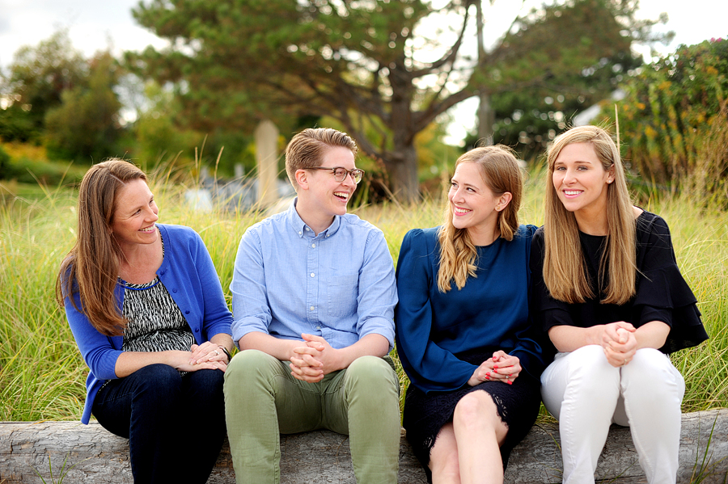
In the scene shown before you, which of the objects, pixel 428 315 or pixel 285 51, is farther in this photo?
pixel 285 51

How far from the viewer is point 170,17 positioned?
9867 millimetres

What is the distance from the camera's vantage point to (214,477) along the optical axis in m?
2.17

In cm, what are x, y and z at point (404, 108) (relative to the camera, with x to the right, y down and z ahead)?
(90, -294, 1191)

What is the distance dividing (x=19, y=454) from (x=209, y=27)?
899 cm

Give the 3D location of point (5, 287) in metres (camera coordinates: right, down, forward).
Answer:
(-2.12, 0.27, 3.20)

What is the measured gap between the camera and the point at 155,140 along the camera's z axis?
27297mm

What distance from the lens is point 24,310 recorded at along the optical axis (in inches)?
124

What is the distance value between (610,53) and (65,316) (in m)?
10.7

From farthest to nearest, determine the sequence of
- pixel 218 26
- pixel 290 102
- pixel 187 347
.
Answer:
pixel 290 102
pixel 218 26
pixel 187 347

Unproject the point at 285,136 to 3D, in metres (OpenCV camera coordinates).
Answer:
(-2.95, -3.97, 20.25)

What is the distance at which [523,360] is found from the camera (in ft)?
7.29

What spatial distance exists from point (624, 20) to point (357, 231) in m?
10.5

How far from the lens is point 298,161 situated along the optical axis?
2352mm

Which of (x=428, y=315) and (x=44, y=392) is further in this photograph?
(x=44, y=392)

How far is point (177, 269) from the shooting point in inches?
90.4

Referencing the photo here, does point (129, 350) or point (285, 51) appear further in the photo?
point (285, 51)

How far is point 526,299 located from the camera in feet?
7.52

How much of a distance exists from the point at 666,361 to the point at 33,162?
2524 cm

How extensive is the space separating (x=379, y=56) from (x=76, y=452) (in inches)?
351

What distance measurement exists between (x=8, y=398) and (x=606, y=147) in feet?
9.91

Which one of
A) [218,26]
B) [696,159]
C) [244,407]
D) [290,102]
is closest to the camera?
[244,407]

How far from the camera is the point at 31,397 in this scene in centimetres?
270
